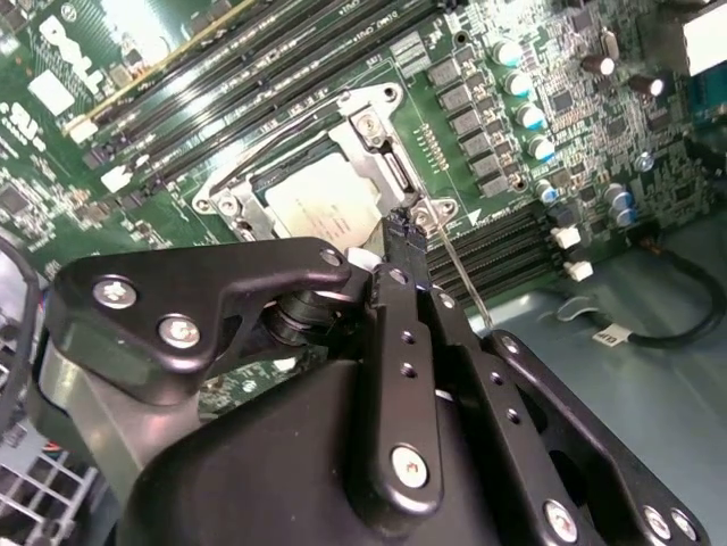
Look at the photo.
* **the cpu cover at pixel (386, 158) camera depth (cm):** 18.3
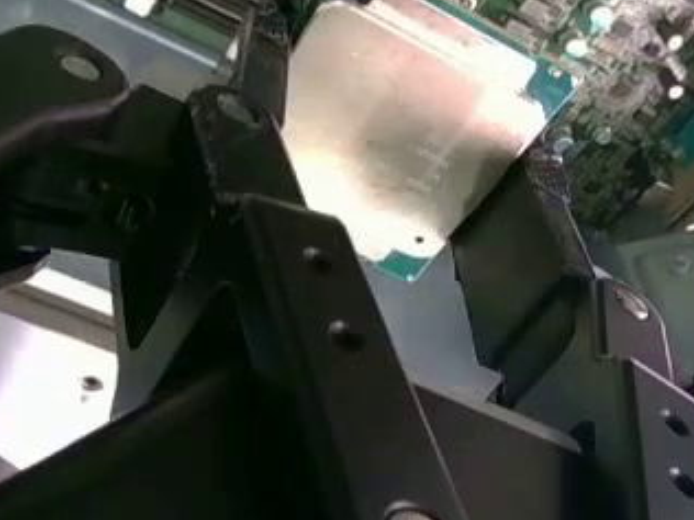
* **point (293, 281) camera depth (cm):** 8.2
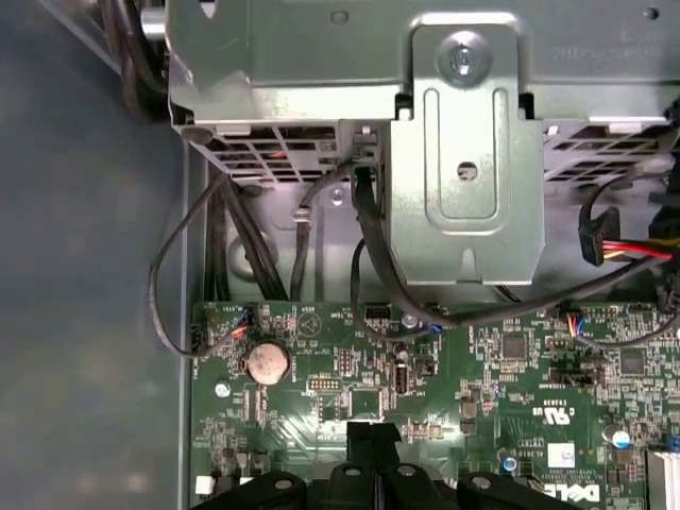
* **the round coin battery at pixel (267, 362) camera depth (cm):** 20.6
